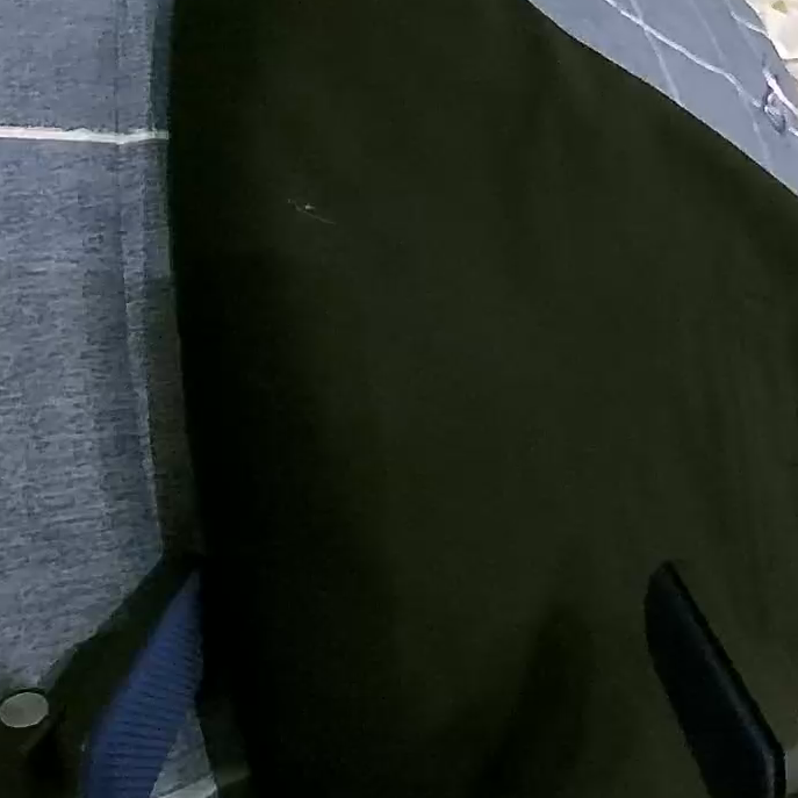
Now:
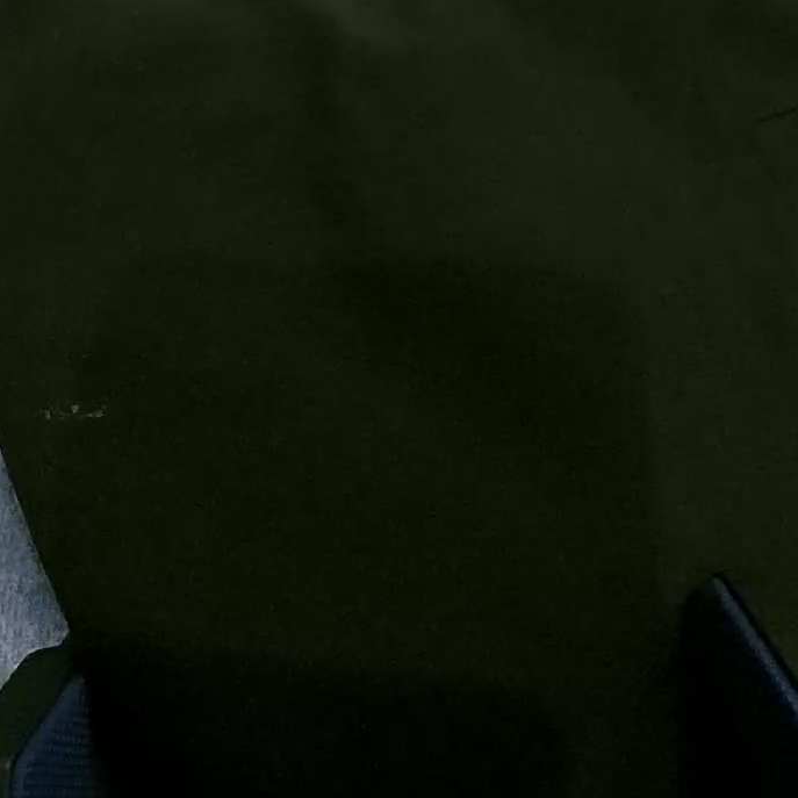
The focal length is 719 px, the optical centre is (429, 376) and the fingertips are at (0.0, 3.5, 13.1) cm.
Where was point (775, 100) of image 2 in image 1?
[760, 286]
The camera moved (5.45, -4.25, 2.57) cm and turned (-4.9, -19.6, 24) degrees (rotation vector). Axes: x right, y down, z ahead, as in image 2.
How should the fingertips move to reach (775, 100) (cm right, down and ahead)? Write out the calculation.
In image 1: (760, 286)
Lens distortion: too large to triangulate
Depth ≈ 15.3 cm
Right of the camera ≈ 8.5 cm
Down from the camera ≈ -6.8 cm
From the fingertips = (right, down, depth) - fingertips = (8.5, -6.8, 15.3) - (0.0, 3.5, 13.1) = (8.5, -10.3, 2.2) cm
If I closed now, would that point be between the fingertips? no
